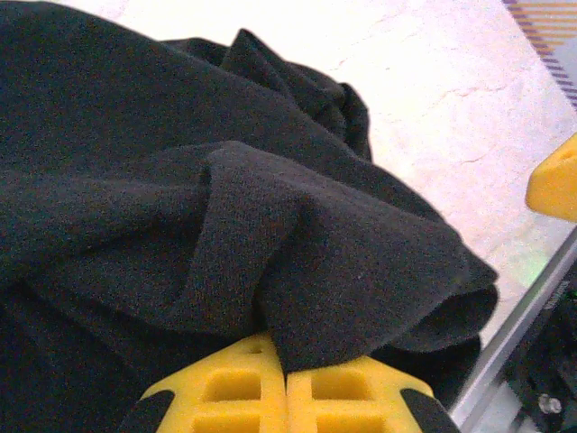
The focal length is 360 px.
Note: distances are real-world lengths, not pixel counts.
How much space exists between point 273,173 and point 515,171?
34.4 centimetres

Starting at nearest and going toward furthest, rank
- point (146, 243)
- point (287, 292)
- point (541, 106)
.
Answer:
point (287, 292) → point (146, 243) → point (541, 106)

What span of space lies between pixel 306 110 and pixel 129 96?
86 millimetres

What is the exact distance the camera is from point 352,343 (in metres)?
0.070

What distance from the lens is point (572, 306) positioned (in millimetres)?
288

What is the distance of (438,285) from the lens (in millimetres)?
86

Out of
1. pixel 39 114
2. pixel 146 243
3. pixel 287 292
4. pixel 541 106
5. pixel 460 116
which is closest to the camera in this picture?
pixel 287 292

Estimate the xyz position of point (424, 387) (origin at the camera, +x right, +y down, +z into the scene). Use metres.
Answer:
(0.025, 0.031, 0.063)

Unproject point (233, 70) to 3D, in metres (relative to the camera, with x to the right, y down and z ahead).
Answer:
(-0.025, -0.074, 0.178)

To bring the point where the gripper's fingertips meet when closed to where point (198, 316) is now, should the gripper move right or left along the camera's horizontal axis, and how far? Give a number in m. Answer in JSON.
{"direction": "left", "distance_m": 0.020}

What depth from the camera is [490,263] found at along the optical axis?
0.943 feet

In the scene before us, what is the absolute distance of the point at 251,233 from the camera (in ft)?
0.246

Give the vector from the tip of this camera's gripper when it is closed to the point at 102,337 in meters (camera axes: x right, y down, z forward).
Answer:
(-0.051, -0.002, 0.004)

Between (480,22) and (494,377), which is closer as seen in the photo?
(494,377)

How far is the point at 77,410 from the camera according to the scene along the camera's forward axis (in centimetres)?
10.5

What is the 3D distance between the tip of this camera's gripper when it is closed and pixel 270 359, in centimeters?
2.0

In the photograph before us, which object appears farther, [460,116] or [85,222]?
[460,116]

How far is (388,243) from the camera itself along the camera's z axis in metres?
0.082

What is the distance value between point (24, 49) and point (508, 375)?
0.353m

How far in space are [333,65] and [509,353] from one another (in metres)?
0.262

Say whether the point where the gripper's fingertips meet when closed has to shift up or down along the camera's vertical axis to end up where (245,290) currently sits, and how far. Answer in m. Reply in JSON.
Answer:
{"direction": "up", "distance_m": 0.019}

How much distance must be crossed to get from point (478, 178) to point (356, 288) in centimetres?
29.2

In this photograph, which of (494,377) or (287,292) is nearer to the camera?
(287,292)

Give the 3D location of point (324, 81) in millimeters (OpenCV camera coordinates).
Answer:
(23, -76, 196)

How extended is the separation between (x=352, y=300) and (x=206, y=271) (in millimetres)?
31

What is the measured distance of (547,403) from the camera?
0.844 ft

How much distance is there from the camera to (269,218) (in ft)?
0.249
